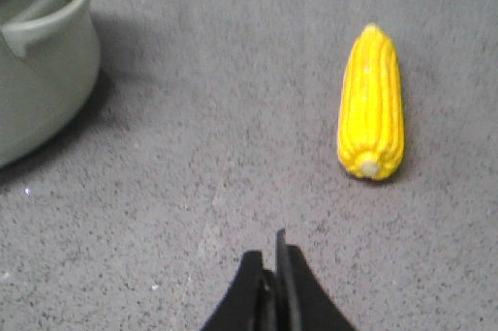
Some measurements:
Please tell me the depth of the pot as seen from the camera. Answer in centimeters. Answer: 32.0 cm.
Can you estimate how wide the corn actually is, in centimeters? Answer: 4.5 cm.
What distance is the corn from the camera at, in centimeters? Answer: 34.0 cm.
